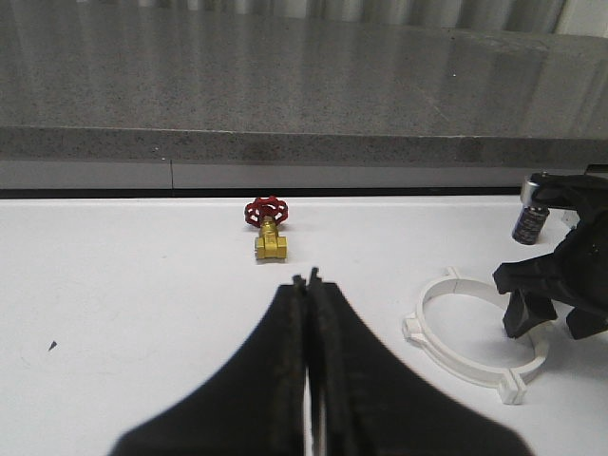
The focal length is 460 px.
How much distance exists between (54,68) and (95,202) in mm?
238

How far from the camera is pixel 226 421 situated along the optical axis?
0.201ft

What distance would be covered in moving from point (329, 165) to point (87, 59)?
0.422 meters

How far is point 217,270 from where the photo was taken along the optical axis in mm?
497

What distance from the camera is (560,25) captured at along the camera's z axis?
46.58 inches

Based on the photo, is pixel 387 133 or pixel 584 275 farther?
pixel 387 133

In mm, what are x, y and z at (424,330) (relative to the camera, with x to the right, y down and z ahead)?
(110, 114, 431)

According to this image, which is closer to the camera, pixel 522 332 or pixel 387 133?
pixel 522 332

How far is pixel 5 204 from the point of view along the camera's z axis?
1.839 feet

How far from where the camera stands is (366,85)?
74.8cm

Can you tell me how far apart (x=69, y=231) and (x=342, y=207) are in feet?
1.081

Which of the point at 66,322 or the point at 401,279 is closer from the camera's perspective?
the point at 66,322

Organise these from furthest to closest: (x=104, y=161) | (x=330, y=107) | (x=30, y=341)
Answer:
(x=330, y=107)
(x=104, y=161)
(x=30, y=341)

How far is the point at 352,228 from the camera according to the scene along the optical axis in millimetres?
581

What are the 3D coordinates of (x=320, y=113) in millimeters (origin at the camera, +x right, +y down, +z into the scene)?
(21, -126, 630)

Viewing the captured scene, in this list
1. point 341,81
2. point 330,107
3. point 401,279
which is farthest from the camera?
point 341,81

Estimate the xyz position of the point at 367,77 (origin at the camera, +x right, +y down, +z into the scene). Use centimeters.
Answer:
(10.4, -21.7, 78.2)

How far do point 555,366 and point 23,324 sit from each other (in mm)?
477

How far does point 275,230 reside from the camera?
52.9cm

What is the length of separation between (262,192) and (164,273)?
18.8 centimetres

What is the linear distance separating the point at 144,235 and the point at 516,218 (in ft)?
1.566

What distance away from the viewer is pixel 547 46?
3.645ft

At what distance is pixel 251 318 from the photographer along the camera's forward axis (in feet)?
1.454
